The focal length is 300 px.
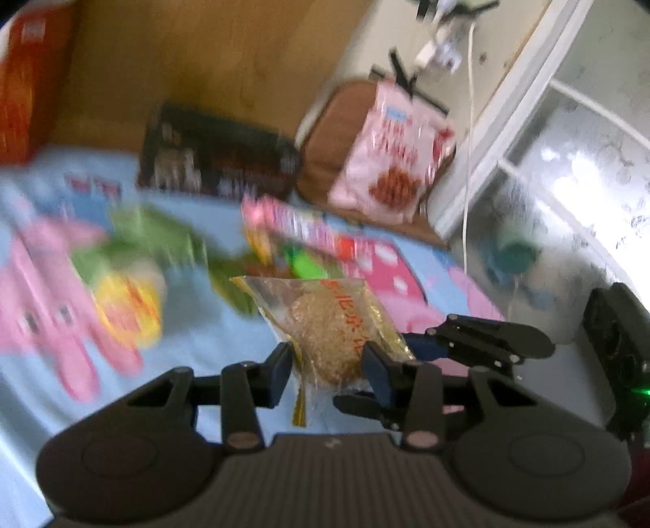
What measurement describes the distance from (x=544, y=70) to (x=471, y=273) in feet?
1.96

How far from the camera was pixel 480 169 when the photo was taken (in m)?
0.68

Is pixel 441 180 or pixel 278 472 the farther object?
pixel 441 180

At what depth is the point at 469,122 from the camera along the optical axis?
0.63 m

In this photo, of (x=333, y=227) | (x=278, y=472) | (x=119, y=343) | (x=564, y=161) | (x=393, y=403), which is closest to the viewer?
(x=278, y=472)

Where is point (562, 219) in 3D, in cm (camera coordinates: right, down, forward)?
(51.6, -13.2, 52.5)

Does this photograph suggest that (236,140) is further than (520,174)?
No

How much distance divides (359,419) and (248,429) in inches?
6.79

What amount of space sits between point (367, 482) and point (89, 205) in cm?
33.1

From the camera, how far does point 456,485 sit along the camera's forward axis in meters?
0.04

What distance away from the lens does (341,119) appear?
0.49 m

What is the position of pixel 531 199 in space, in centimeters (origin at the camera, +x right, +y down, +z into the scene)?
(47.0, -18.8, 58.7)

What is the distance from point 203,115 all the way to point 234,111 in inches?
2.73

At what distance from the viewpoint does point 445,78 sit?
1.674ft

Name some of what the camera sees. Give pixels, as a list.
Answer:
- red gift bag (29, 81)

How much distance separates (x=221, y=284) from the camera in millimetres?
233

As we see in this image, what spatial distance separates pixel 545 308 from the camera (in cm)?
56.4

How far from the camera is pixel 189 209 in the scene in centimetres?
30.8
